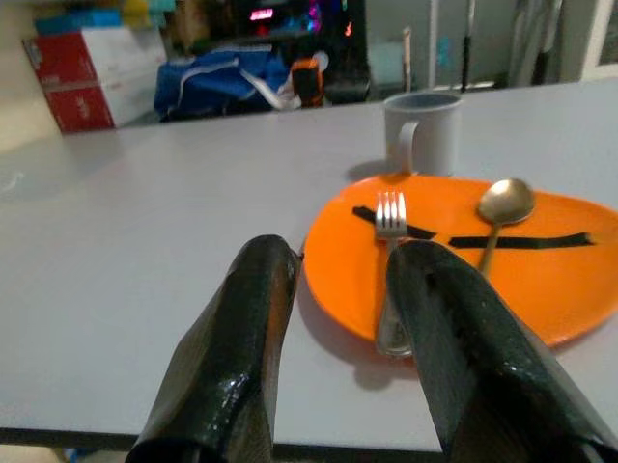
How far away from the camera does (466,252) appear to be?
0.284 meters

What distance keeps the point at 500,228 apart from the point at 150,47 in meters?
1.064

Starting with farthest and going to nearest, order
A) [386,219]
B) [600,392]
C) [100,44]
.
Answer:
[100,44]
[386,219]
[600,392]

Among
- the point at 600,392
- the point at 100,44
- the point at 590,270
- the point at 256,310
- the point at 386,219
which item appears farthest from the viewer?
the point at 100,44

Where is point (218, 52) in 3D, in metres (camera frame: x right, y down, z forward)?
(-0.199, -0.391, 0.882)

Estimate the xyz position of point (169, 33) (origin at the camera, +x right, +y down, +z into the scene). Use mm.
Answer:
(-414, -579, 1176)

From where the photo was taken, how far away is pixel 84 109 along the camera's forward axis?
891mm

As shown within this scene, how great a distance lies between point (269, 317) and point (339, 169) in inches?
15.91

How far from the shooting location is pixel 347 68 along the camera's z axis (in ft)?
3.659

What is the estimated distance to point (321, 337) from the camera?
22.7 centimetres

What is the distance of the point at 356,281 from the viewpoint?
266 millimetres

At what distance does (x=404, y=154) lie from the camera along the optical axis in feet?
1.248

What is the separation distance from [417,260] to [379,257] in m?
0.208

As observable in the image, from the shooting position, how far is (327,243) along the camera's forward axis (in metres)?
0.303

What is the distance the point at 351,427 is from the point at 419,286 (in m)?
0.127

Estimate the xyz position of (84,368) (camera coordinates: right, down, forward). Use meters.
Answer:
(-0.134, 0.086, 0.236)

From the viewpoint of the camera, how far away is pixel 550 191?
348mm

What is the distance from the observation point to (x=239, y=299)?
6.8 cm

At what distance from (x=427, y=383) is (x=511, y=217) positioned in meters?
0.265

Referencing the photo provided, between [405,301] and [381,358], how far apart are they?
0.134m

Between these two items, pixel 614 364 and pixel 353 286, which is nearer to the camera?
pixel 614 364

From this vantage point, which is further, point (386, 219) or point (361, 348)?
point (386, 219)

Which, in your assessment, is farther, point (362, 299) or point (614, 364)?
point (362, 299)
